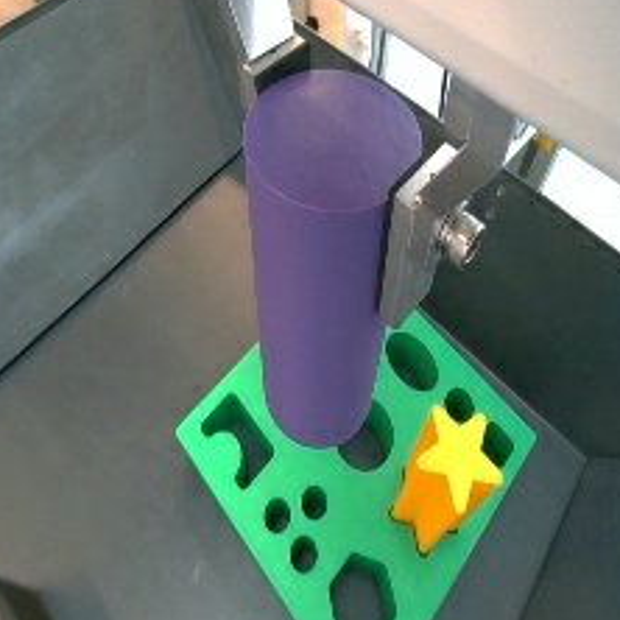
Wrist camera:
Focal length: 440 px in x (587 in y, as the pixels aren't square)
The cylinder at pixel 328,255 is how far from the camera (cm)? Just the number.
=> 12.1
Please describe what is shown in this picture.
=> A metal gripper holds a purple cylinder above a green board with variously shaped holes, one of which contains a yellow star-shaped peg, inside a dark grey enclosure.
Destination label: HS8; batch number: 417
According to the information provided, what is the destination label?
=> HS8
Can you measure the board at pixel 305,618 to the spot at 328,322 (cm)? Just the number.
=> 25.3
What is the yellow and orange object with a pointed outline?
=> A star-shaped peg
